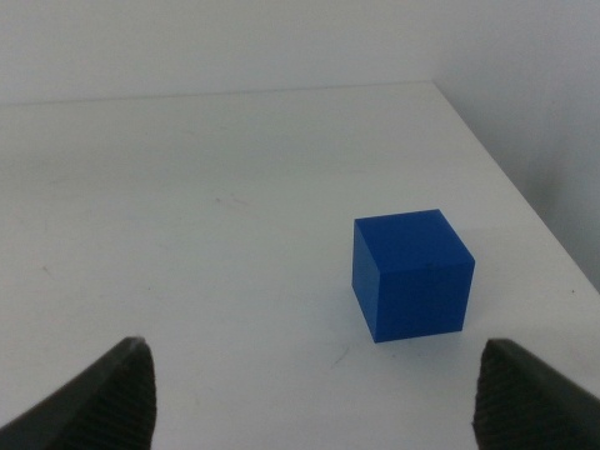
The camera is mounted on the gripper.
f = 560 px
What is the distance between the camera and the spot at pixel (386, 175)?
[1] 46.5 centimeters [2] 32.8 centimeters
[1] 46.5 centimeters
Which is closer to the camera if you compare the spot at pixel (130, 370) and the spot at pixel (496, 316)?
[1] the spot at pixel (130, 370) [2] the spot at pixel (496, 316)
[1] the spot at pixel (130, 370)
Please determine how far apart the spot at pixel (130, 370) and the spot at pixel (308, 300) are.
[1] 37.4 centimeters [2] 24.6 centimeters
[2] 24.6 centimeters
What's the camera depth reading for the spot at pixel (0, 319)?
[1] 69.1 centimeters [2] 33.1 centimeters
[2] 33.1 centimeters
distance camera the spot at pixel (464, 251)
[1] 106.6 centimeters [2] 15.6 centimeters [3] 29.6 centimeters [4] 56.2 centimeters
[3] 29.6 centimeters
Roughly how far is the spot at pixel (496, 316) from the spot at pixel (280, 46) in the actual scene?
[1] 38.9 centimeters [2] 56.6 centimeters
[1] 38.9 centimeters
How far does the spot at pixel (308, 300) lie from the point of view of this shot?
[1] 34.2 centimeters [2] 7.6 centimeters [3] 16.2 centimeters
[1] 34.2 centimeters
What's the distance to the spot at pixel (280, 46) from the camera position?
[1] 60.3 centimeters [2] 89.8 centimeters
[1] 60.3 centimeters
